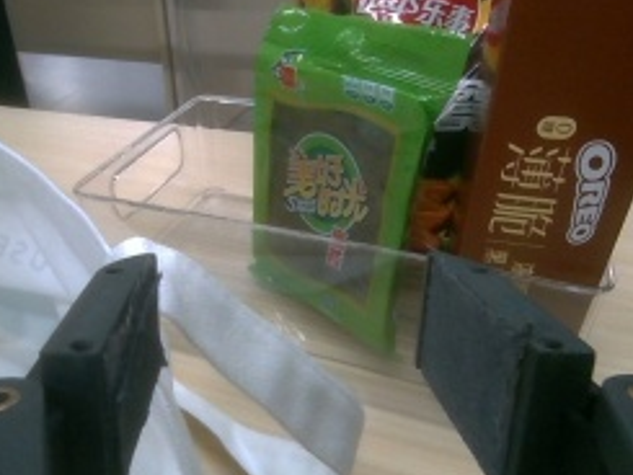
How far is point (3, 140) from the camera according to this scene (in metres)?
0.527

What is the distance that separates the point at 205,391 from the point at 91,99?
227.3 cm

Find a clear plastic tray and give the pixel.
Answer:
(164,166)

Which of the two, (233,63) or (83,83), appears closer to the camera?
(233,63)

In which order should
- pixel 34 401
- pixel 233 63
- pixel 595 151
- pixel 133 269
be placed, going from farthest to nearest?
1. pixel 233 63
2. pixel 595 151
3. pixel 133 269
4. pixel 34 401

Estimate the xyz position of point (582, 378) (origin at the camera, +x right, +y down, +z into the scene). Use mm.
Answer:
(32, 17, 73)

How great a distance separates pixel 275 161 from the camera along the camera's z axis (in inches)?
11.85

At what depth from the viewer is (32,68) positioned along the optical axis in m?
2.282

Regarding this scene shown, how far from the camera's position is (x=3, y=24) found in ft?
4.000

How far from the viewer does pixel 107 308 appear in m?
0.077

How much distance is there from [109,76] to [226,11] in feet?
2.748

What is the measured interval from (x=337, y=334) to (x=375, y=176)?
0.092 metres

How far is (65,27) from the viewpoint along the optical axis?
1723 mm

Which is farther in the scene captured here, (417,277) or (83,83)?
(83,83)

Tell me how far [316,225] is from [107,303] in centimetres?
21.7

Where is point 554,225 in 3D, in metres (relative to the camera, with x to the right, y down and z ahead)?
(0.088, -0.004, 0.224)

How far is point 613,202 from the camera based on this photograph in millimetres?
217

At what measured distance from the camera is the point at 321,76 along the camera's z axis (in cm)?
25.6
